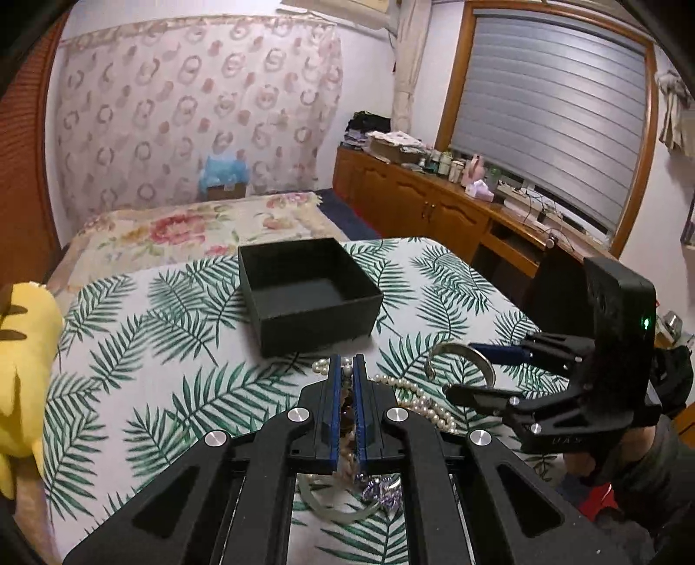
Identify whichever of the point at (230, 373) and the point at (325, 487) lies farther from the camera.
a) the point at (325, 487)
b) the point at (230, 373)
b)
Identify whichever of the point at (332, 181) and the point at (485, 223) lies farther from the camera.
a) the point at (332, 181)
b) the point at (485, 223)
a)
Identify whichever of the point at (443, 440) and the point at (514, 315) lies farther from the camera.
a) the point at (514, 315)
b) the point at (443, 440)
a)
